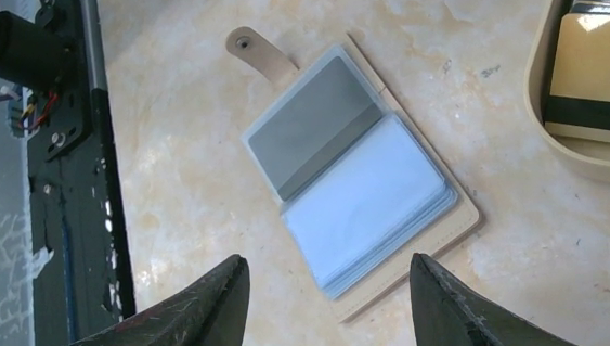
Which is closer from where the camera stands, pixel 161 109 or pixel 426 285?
pixel 426 285

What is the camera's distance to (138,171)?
41.5 cm

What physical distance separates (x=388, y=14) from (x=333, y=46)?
4.2 cm

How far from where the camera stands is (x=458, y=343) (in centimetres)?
8.8

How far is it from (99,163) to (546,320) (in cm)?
39.2

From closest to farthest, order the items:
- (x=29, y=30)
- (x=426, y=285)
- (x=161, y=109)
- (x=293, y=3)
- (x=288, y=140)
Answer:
(x=426, y=285) < (x=288, y=140) < (x=293, y=3) < (x=161, y=109) < (x=29, y=30)

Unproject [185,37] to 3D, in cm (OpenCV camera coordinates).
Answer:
(-10.1, -11.6, 41.8)

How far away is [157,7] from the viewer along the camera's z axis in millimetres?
453

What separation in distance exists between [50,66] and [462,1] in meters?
0.400

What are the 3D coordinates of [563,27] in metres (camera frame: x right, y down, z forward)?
(0.116, -0.065, 0.204)

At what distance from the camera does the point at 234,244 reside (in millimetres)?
332

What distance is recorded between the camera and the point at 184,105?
0.398 metres

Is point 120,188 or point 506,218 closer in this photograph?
point 506,218

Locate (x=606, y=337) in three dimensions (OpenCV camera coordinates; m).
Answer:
(0.134, 0.073, 0.193)

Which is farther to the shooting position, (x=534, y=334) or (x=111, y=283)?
(x=111, y=283)

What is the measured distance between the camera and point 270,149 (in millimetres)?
317

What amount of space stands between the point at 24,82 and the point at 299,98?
1.049 ft

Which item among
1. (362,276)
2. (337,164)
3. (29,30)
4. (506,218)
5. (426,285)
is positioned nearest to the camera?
(426,285)

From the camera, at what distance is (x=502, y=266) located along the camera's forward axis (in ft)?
0.742

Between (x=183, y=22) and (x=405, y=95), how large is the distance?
0.235 metres

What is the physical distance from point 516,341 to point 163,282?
327mm

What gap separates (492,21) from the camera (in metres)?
0.259

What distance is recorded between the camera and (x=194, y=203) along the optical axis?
365 millimetres
